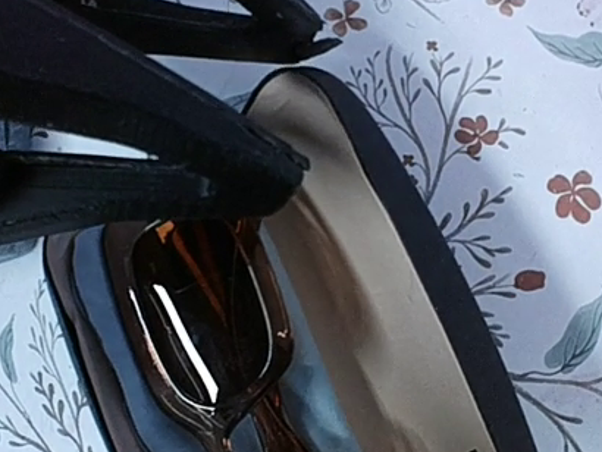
How long would a straight line from the surface at (124, 9) to the surface at (185, 377) be, in inches? Number only. 3.7
how far away is the surface at (97, 34) from the camera in this shot
In inches, please. Number only. 2.5
In the actual world, the surface at (99, 270) is how far from the surface at (483, 109), in inches? Number only. 4.7
Check which of the surface at (483, 109) and the surface at (88, 352) is farther from the camera. surface at (483, 109)
